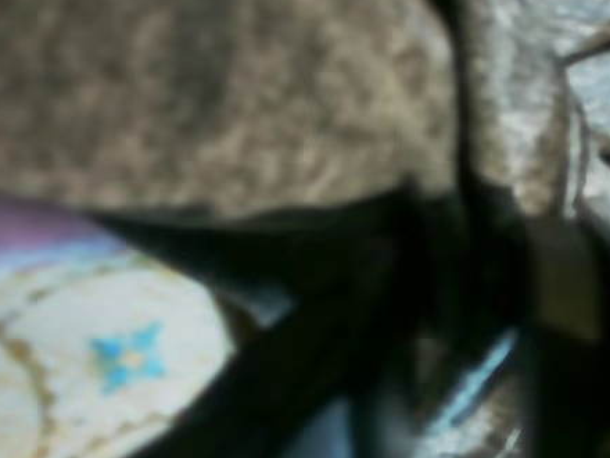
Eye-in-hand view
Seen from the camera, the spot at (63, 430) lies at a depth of 13 cm.
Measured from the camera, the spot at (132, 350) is 14 cm away.
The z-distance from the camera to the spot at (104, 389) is 14 cm.
